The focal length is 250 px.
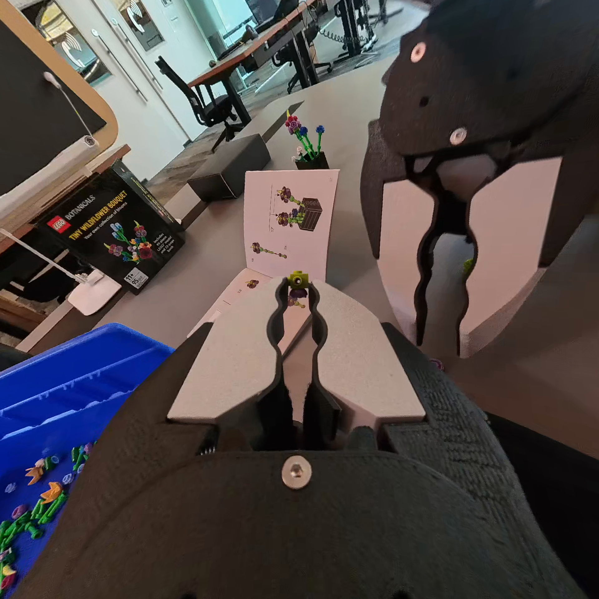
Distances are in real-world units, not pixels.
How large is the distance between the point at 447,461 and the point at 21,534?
1.086 feet

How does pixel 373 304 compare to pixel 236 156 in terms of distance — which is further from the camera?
pixel 236 156

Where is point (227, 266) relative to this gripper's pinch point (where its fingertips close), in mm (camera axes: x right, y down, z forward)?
(-90, -32, 175)

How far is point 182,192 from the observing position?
589 mm

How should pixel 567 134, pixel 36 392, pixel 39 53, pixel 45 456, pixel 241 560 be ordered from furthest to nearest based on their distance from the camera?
pixel 39 53 → pixel 45 456 → pixel 36 392 → pixel 567 134 → pixel 241 560

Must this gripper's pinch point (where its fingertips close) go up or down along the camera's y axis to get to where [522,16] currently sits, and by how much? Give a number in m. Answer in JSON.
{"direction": "up", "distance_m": 0.090}

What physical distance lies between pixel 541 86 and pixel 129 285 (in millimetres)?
435

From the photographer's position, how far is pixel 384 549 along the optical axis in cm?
4.0

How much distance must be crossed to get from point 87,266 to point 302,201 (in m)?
1.650

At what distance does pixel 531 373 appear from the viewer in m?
0.134

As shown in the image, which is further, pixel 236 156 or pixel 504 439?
pixel 236 156

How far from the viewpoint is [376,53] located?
2958 millimetres

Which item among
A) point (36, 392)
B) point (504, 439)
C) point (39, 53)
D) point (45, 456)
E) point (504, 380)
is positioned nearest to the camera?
point (504, 439)

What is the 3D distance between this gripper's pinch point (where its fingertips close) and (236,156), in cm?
37.3

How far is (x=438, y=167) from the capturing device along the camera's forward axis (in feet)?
0.414

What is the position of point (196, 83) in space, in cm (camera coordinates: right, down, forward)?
(-90.2, -188.5, 219.3)

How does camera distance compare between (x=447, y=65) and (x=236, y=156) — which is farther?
(x=236, y=156)

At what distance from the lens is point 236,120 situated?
10.070 feet

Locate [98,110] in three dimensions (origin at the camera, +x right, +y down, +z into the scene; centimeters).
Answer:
(-31.4, -29.5, 39.3)

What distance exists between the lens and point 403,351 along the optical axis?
8.2 cm

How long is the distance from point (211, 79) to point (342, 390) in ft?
9.443

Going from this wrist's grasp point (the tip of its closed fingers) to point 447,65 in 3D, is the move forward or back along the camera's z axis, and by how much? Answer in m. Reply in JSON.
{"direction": "back", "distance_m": 0.039}

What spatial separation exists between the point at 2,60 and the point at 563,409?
65.8cm

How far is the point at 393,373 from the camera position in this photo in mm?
75

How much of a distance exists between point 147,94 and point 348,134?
5090mm

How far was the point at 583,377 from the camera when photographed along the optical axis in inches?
4.90

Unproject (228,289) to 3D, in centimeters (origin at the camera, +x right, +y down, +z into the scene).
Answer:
(-8.0, -1.1, 28.3)
